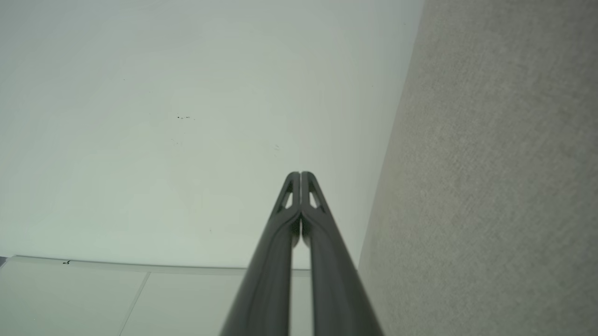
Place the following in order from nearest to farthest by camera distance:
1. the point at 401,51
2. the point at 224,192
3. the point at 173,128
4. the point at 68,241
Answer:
the point at 401,51, the point at 173,128, the point at 224,192, the point at 68,241

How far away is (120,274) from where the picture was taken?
762 millimetres

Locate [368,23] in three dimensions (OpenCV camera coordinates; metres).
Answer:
(0.147, -0.299, 0.471)

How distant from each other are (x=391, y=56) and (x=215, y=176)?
0.54 meters

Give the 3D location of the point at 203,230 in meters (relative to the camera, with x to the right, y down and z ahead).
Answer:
(-0.312, 0.213, 0.753)

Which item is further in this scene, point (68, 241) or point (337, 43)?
point (68, 241)

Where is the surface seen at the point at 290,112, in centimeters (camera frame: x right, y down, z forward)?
(-1.8, -13.8, 58.6)

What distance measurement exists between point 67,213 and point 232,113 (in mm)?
670

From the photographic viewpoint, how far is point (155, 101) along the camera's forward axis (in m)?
0.55

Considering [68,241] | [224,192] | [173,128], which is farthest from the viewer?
[68,241]

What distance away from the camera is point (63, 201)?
0.69 m

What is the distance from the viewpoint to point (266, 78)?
54.3 cm

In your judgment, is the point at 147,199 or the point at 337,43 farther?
the point at 147,199

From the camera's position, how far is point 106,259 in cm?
80.5

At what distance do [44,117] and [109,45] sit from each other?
0.29 meters

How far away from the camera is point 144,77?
523mm

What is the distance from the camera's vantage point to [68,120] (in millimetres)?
560

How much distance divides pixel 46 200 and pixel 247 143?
0.70 metres

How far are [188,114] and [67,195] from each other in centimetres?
51.0

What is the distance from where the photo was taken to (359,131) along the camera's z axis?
0.61m

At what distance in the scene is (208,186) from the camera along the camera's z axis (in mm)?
665

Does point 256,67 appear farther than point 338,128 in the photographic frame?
No

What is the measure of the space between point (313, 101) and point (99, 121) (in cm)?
55.1
